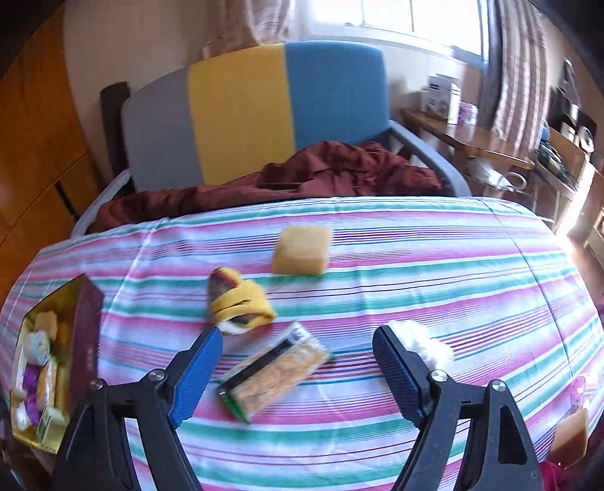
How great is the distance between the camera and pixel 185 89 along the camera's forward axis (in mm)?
616

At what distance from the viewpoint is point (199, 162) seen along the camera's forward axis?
2.590 ft

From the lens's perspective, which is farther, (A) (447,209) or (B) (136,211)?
(B) (136,211)

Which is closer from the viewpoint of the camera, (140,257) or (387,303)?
(387,303)

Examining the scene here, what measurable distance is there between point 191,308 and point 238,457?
0.589ft

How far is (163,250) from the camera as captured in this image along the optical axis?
334 mm

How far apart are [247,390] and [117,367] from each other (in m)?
0.18

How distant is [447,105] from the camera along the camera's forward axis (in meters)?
0.68

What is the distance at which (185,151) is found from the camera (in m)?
0.76

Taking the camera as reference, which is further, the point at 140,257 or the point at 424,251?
the point at 140,257

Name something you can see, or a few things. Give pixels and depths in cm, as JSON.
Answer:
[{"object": "snack packet", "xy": [273, 371], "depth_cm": 18.7}, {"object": "striped desk", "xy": [453, 272], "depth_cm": 26.0}, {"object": "rolled sock", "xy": [239, 302], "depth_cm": 21.8}]

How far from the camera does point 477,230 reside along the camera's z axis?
30.7 centimetres

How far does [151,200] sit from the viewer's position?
466mm

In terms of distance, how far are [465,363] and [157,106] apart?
1.14 m

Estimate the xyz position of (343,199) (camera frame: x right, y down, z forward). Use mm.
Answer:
(79, -111, 384)

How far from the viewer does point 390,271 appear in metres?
0.27

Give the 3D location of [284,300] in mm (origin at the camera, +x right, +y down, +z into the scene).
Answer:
(-14, 42, 259)

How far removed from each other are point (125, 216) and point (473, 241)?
0.76 meters
